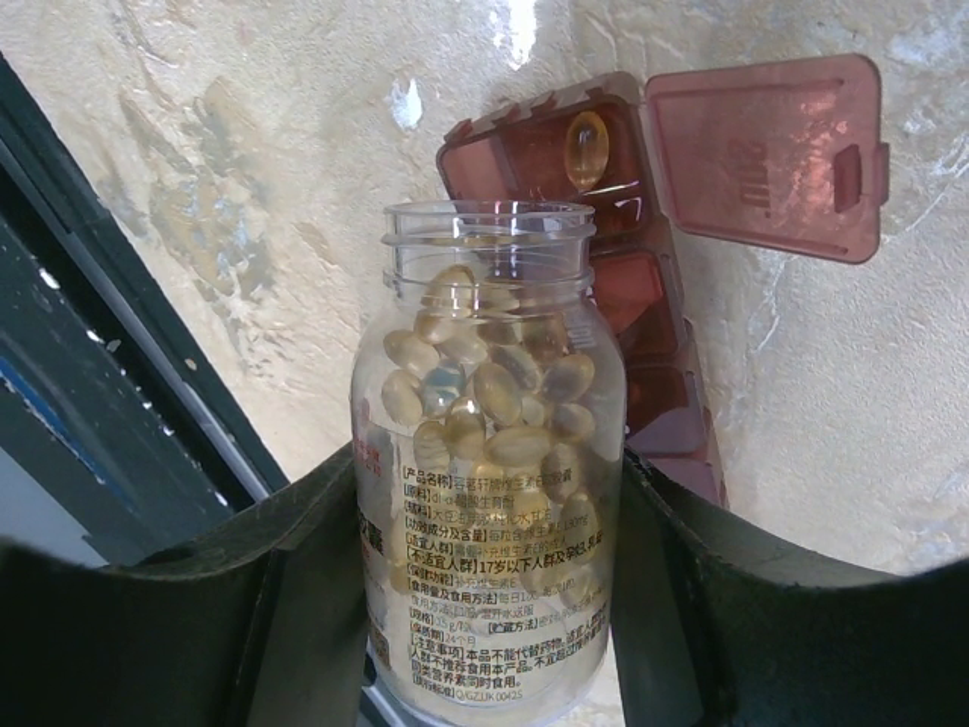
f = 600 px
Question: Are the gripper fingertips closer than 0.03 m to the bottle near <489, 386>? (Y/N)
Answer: N

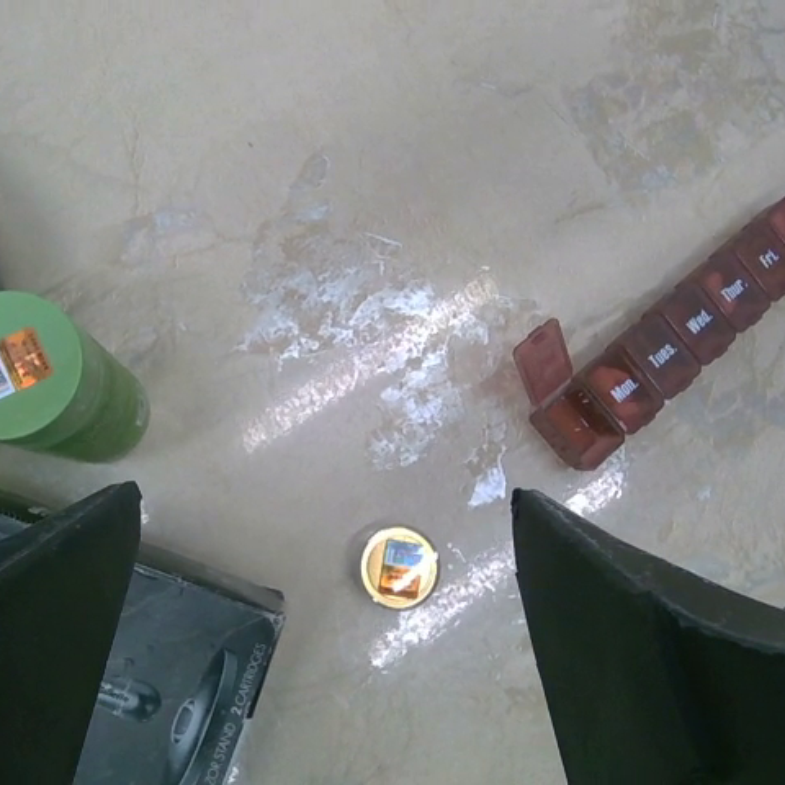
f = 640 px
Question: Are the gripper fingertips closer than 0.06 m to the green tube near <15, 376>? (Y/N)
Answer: N

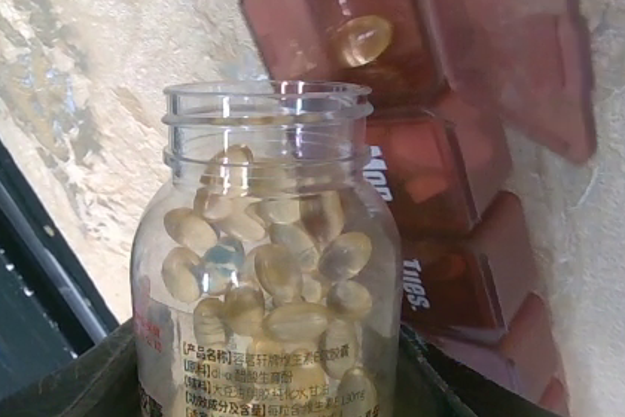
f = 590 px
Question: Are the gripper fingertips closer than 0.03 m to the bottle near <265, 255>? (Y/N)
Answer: N

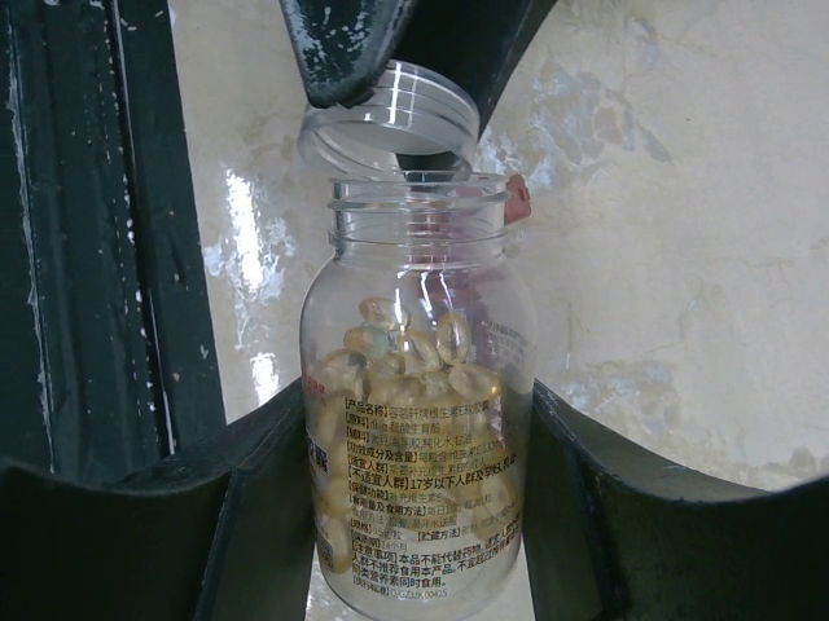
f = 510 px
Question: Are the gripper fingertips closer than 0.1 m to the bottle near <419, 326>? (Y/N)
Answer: Y

